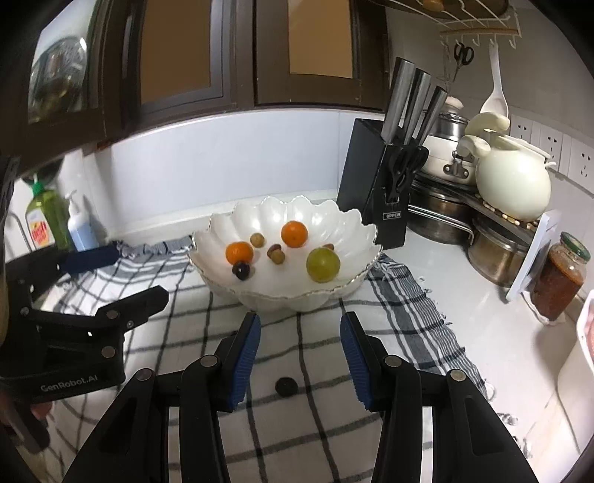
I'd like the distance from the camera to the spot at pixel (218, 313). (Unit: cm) 29.2
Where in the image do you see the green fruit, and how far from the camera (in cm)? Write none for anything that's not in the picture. (323, 265), 31.0 centimetres
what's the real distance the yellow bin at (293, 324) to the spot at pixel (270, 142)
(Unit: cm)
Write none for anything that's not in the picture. none
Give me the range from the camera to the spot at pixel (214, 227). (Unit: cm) 37.9
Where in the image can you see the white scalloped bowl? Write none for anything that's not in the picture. (356, 227)
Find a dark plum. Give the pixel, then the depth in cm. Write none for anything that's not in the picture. (241, 270), 32.9 centimetres
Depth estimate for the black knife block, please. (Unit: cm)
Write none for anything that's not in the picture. 34.2
